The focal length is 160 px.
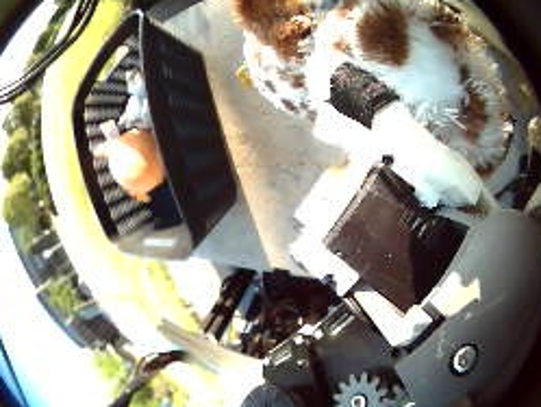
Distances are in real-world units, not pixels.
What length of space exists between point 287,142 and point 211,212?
0.15 m

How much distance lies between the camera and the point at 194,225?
6.72 inches

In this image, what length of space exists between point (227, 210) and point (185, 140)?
0.12m

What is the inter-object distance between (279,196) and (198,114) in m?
0.18

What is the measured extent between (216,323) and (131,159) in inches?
15.58

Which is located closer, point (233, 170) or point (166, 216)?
point (233, 170)

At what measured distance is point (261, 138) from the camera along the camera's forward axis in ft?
0.82

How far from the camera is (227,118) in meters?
0.25

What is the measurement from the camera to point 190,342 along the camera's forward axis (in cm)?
30.7

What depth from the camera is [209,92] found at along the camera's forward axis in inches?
9.24

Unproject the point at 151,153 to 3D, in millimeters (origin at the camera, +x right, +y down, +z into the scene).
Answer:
(-205, -90, 240)

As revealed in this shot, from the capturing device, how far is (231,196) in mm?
273

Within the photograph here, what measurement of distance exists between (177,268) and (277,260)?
1581 mm

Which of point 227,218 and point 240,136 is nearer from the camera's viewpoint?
point 240,136

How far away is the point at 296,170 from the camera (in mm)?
256

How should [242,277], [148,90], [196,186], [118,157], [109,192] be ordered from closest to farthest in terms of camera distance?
[148,90] → [196,186] → [118,157] → [109,192] → [242,277]

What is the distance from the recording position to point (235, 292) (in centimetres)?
41.8

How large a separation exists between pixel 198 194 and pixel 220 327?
0.34m

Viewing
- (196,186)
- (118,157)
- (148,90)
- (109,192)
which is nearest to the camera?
(148,90)

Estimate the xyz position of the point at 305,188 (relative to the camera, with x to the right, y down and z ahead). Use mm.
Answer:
(56, -25, 264)

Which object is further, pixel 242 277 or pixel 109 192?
pixel 242 277

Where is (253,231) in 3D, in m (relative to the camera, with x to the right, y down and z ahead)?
(-0.034, 0.057, 0.328)

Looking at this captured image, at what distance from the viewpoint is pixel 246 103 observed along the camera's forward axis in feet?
0.77
